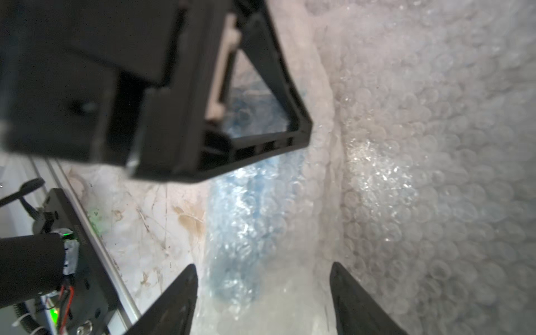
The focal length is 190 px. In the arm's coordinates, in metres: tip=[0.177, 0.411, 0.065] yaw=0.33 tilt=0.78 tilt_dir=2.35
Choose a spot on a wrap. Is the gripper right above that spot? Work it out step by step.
Wrap: pixel (406, 173)
Spot straight below the gripper: (290, 255)
Offset right in the image: about 0.077 m
Offset up in the image: about 0.051 m
Image right, in the arm's axes = (cos(yaw), sin(yaw)) = (cos(0.33), sin(0.33)) = (0.946, 0.324)
Image up, in the arm's axes = (-sin(yaw), cos(yaw)) = (-0.324, 0.946)
Move = offset right * image right + offset up * image up = 0.077 * (0.946, 0.324) + 0.051 * (-0.324, 0.946) = (0.056, 0.073) m
New position = tip + move = (0.177, 0.411) + (0.056, 0.073) = (0.233, 0.484) m
Length of the move = sqrt(0.056^2 + 0.073^2) = 0.092 m
Lined up (within 0.02 m)? 0.092 >= 0.02, so no
